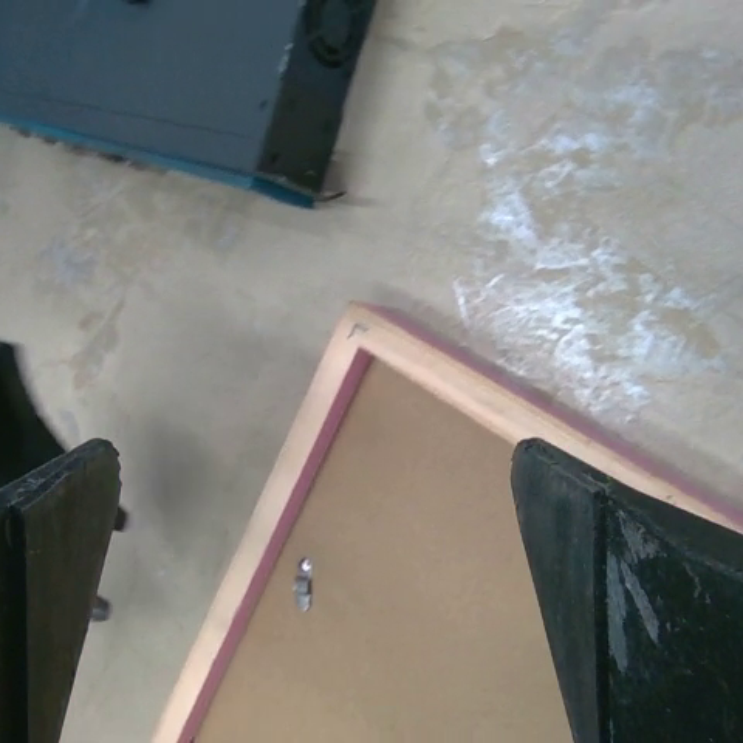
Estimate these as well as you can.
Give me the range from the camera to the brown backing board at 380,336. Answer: 27.6cm
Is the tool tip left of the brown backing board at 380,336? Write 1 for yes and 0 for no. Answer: 1
